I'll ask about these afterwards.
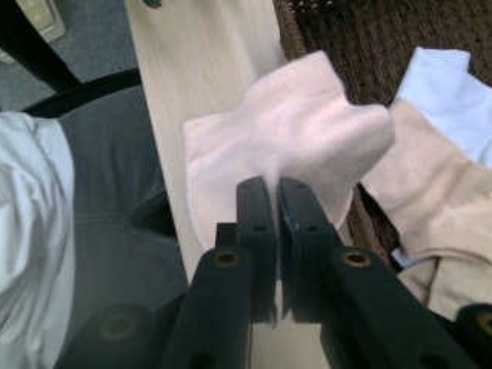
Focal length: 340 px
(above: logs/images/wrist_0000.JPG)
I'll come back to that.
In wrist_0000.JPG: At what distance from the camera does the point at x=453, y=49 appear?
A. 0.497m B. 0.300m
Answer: B.
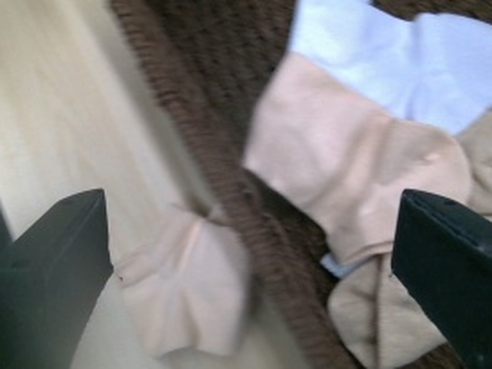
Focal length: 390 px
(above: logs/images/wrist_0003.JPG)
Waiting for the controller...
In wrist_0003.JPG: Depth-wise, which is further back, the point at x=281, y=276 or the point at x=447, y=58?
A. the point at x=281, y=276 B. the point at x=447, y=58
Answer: B.
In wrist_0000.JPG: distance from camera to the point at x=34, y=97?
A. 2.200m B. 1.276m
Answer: B.
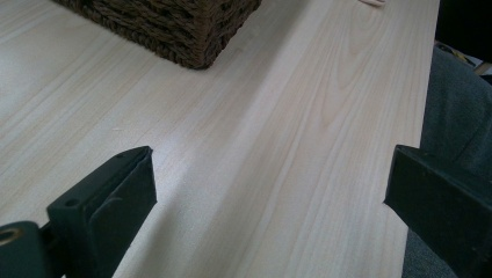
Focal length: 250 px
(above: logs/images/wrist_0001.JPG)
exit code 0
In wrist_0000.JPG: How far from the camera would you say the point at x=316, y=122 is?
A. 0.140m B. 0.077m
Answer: A.
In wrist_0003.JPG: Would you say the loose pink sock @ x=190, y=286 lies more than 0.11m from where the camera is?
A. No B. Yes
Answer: B.
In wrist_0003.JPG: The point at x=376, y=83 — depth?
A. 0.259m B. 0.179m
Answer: A.
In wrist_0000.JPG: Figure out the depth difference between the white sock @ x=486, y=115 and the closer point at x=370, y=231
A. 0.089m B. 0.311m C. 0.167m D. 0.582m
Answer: A.
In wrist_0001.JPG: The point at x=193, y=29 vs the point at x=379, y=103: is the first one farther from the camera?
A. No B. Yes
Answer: A.
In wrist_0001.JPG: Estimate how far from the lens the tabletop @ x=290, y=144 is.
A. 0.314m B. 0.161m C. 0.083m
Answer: B.
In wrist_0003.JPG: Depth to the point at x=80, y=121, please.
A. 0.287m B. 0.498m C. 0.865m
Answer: A.
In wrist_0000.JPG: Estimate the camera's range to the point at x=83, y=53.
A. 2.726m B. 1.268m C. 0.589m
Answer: B.
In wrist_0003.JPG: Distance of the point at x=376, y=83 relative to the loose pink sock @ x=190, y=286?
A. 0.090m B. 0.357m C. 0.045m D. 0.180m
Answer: D.
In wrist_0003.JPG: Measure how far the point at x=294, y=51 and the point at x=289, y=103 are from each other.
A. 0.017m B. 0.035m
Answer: B.
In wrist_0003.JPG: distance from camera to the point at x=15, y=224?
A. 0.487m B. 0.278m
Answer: B.
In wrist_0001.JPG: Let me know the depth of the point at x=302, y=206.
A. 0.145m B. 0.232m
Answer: A.
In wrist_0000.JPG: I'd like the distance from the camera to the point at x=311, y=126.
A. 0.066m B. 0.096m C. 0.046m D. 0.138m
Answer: D.
